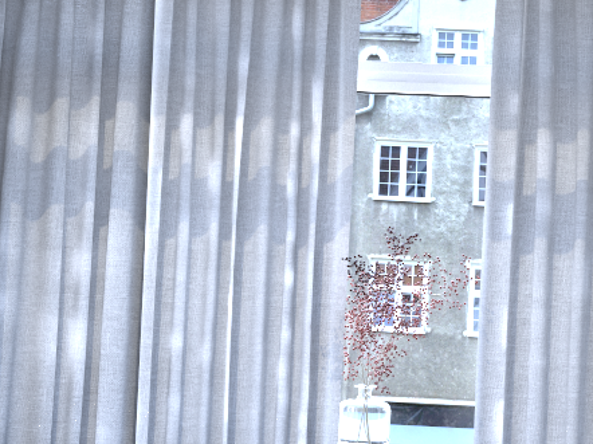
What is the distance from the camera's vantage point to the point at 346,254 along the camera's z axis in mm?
3825

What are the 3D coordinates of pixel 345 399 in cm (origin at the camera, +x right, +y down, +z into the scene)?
(17, 62, 415)

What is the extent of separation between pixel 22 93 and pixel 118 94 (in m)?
0.32

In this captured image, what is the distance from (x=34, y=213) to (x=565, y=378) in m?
1.78

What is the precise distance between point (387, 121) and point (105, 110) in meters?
0.99

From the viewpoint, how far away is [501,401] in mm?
3708

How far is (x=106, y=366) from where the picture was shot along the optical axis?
153 inches

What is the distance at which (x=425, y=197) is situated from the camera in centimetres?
418

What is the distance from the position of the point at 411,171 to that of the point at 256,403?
1.01 metres

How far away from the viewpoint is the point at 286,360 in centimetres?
379

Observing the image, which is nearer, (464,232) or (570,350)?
(570,350)

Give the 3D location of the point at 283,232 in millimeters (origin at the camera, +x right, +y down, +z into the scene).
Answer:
(-39, 35, 3783)

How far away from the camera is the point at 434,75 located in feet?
13.7

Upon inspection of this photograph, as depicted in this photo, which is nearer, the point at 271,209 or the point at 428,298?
the point at 271,209

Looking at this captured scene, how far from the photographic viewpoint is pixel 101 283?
386cm

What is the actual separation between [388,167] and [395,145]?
0.08 m

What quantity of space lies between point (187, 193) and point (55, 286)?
530 millimetres

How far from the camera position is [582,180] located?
375 centimetres

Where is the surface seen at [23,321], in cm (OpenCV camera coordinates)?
(-87, 32, 388)

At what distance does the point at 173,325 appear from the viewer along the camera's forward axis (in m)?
3.84

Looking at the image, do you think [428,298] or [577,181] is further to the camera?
[428,298]
